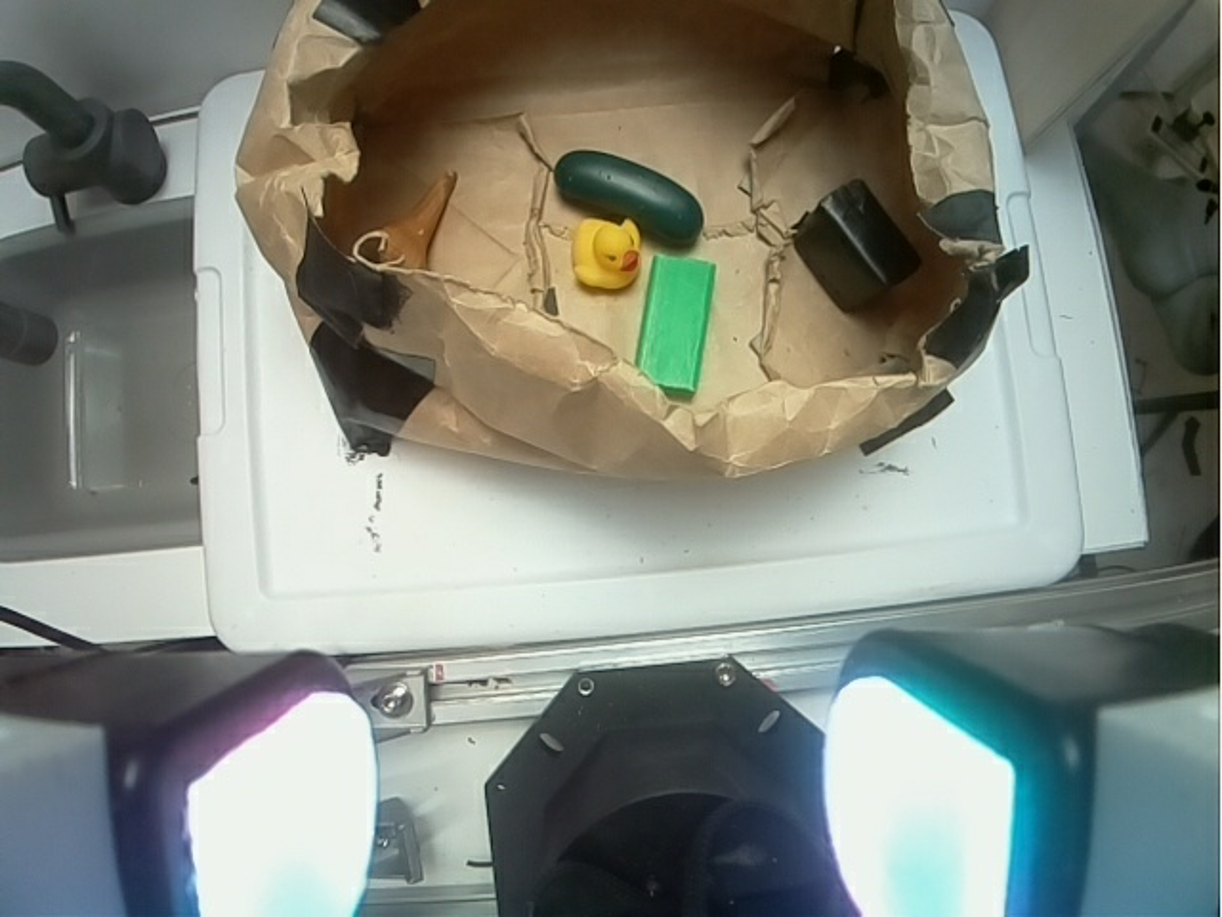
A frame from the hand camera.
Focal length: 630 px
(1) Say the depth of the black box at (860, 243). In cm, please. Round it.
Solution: The depth is 25 cm.
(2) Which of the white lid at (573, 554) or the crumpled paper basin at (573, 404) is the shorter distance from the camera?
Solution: The crumpled paper basin, I think.
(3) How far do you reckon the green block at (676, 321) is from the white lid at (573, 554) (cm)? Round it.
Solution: That's roughly 12 cm.
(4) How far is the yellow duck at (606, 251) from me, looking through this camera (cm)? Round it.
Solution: That's 28 cm.
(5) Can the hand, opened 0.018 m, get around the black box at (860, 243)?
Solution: No.
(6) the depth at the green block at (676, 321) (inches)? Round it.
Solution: Somewhere near 11 in.
